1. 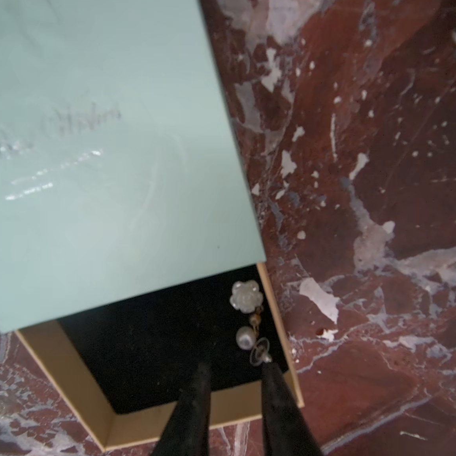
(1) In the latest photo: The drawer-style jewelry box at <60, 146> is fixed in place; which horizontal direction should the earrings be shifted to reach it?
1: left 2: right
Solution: 1: left
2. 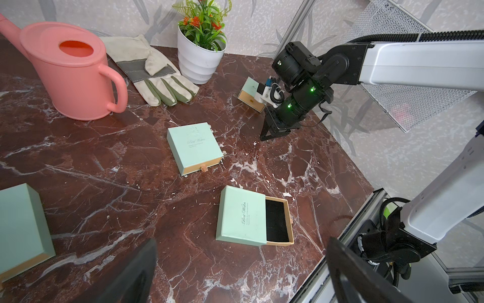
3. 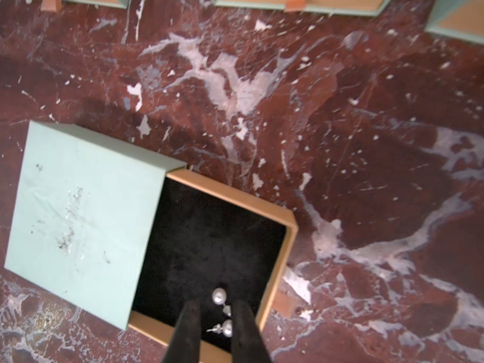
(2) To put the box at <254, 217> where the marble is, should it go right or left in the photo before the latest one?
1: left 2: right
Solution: 1: left
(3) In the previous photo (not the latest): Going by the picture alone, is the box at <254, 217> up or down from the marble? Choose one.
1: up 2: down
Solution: 2: down
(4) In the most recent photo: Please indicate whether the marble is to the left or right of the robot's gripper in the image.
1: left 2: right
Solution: 2: right
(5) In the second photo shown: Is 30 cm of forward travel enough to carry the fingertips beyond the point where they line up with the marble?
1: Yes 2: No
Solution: 1: Yes
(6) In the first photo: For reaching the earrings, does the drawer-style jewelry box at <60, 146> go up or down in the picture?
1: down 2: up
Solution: 1: down
